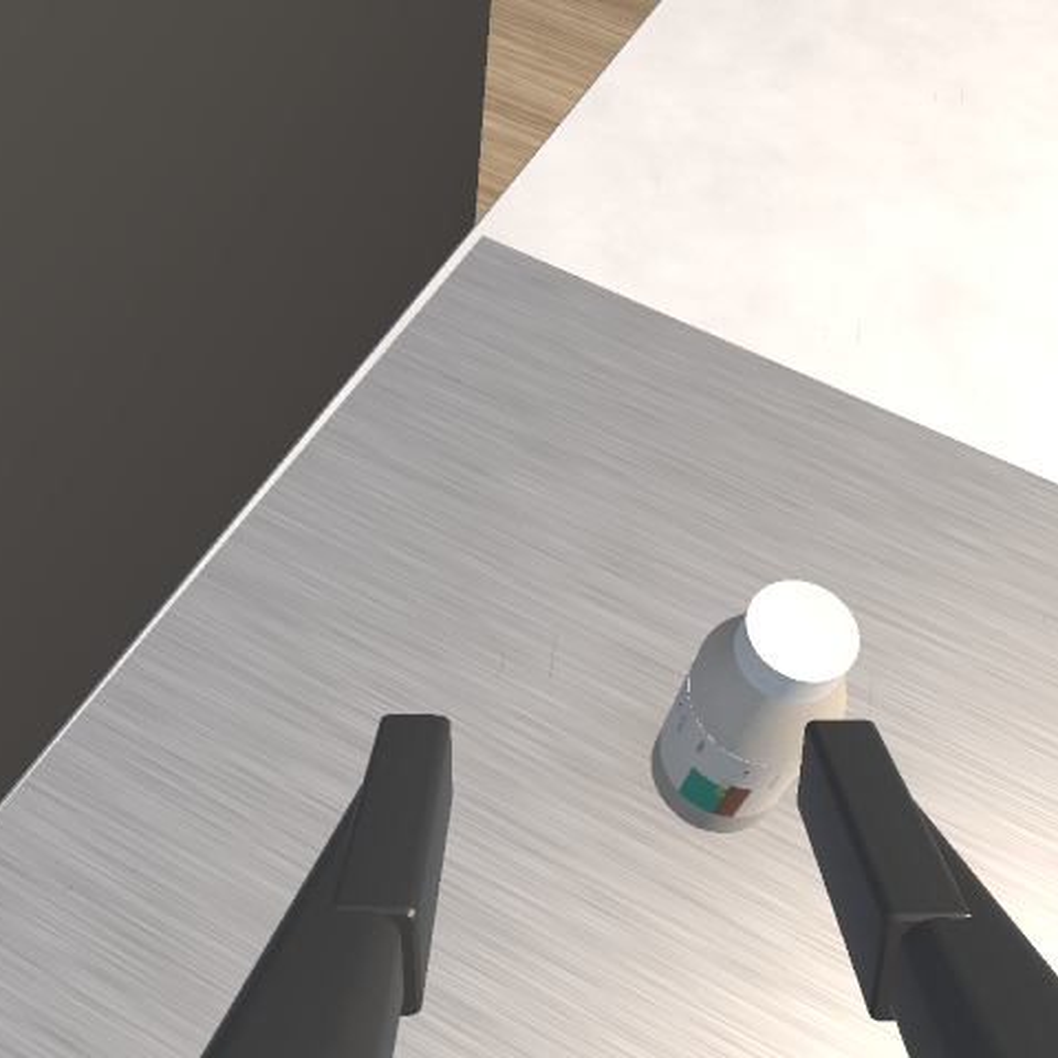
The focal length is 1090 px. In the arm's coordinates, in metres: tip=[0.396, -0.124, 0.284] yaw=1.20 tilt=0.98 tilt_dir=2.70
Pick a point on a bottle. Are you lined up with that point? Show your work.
Bottle: at (754, 706)
Going straight down, the gripper lands at: (501, 1042)
Offset right in the image ≈ 0.059 m
Offset up in the image ≈ 0.071 m
Image right, in the arm's axes = (cos(yaw), sin(yaw)) = (cos(1.20), sin(1.20)) = (0.362, 0.932)
Image up, in the arm's axes = (-sin(yaw), cos(yaw)) = (-0.932, 0.362)
Move = offset right × image right + offset up × image up = 0.059 × (0.362, 0.932) + 0.071 × (-0.932, 0.362) = (-0.045, 0.081) m
Target = tip + move = (0.396, -0.124) + (-0.045, 0.081) = (0.351, -0.043) m
Distance to move = √((-0.045)² + 0.081²) = 0.093 m
Lined up (within 0.02 m)? 0.093 ≥ 0.02, so no
